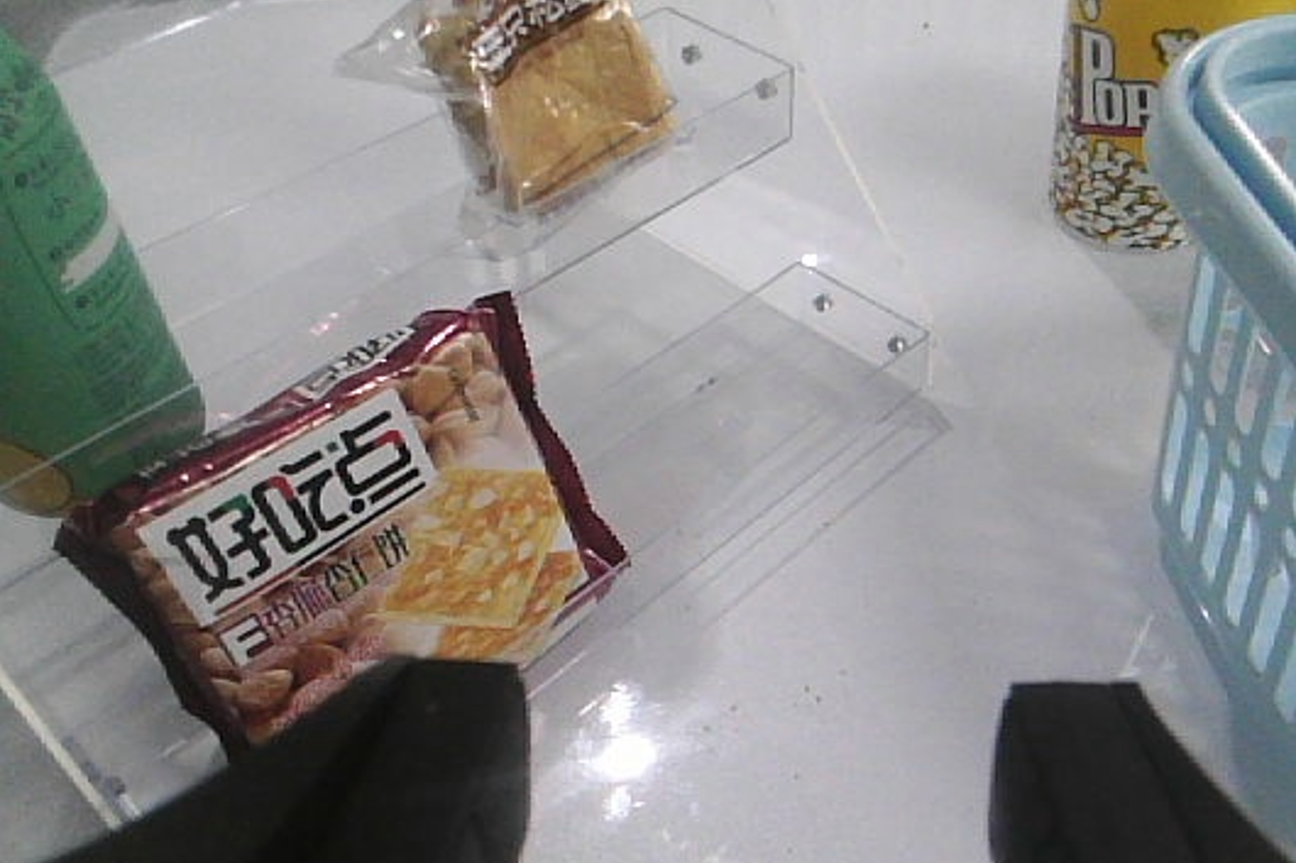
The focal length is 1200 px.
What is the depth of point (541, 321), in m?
0.580
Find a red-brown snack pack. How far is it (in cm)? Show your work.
Position in the image: (394, 509)
Edges: (158, 651), (560, 443)
Size in the image = sqrt((560 - 158)**2 + (651 - 443)**2) = 453 px
True size ~ 13.7 cm
Depth = focal length * true size / size in the image = 1200 * 13.7 / 453 = 36.3 cm
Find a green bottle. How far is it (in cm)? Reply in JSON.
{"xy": [96, 394], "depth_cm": 33.4}
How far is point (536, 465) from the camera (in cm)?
40.4
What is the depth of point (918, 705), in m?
0.426
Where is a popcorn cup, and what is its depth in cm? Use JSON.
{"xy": [1145, 1], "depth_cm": 51.2}
